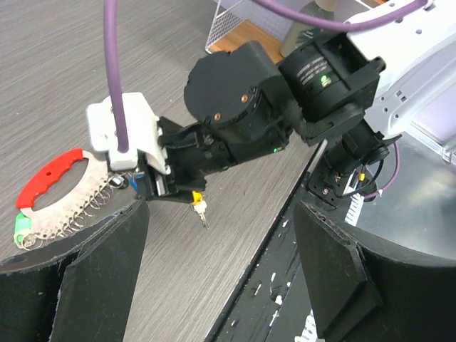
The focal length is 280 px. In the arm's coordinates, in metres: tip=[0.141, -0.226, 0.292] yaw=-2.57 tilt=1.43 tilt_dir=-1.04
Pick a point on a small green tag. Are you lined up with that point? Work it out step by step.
Small green tag: pixel (24, 227)
Where the gripper would land if lowered vertically: (168, 288)
Offset right in the image ≈ -0.195 m
Offset up in the image ≈ 0.067 m
Image right, in the arm's axes = (cos(yaw), sin(yaw)) = (cos(-2.57), sin(-2.57)) = (-0.841, -0.541)
Image up, in the arm's axes = (-sin(yaw), cos(yaw)) = (0.541, -0.841)
Move = offset right × image right + offset up × image up = -0.195 × (-0.841, -0.541) + 0.067 × (0.541, -0.841) = (0.200, 0.049) m
New position = tip + move = (0.141, -0.226) + (0.200, 0.049) = (0.341, -0.177) m
Length of the move = √(0.200² + 0.049²) = 0.206 m
Lined up (within 0.02 m)? 0.206 ≥ 0.02, so no
